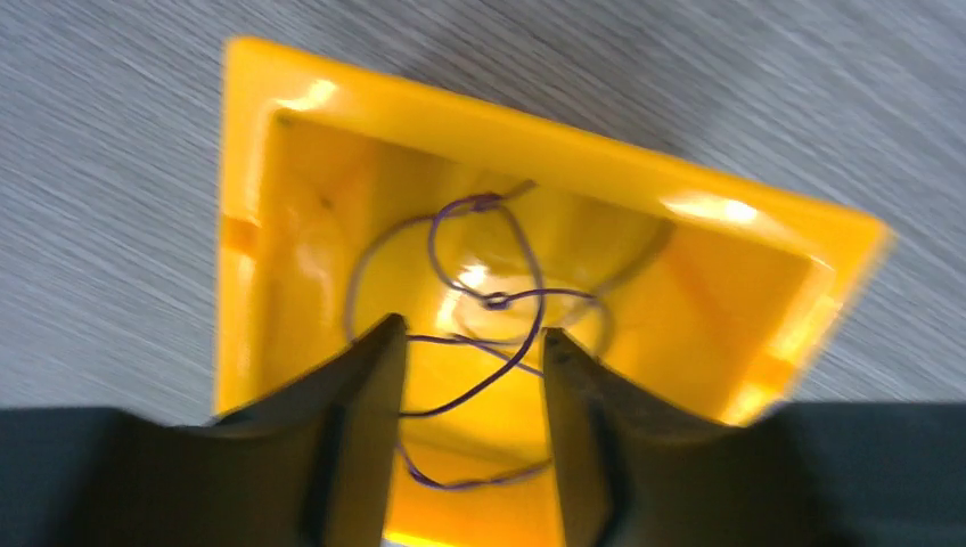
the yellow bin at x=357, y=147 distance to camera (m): 0.148
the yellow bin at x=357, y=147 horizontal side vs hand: left
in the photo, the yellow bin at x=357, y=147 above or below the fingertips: above
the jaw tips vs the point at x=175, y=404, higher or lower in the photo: higher
